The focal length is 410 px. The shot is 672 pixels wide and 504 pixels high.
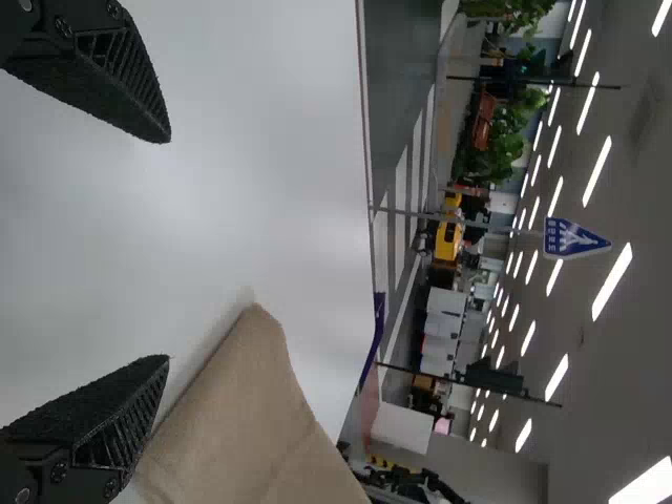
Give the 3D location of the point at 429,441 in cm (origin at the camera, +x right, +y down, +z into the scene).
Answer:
(152.6, 312.5, 661.3)

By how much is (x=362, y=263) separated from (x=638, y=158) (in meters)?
5.601

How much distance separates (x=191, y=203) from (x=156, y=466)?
0.621 ft

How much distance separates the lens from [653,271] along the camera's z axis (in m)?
4.022

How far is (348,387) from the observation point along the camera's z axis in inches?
33.40

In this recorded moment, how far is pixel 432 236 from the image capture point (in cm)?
756.1

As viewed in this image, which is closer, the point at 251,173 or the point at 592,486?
the point at 251,173

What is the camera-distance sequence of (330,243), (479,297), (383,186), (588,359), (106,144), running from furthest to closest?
1. (479,297)
2. (588,359)
3. (383,186)
4. (330,243)
5. (106,144)

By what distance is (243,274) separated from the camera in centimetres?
39.2

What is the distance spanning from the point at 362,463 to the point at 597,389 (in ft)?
10.453

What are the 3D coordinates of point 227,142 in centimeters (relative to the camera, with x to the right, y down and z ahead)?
(-8.6, -8.5, 33.0)

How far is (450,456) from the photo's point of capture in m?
6.365

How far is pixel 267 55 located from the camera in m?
0.358

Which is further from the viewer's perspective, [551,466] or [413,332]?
[413,332]

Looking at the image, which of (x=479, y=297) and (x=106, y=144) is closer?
(x=106, y=144)

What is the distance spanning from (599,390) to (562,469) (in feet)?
4.704

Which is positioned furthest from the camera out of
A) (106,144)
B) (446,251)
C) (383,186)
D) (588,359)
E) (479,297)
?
(479,297)

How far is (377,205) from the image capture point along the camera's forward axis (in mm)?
4209

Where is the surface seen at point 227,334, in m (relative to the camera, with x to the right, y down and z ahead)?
(-0.100, 0.080, 0.383)

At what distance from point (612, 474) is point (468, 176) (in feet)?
25.000

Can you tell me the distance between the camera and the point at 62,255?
213 mm

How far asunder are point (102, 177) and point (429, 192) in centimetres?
753.7

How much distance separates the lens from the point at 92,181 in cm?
22.2
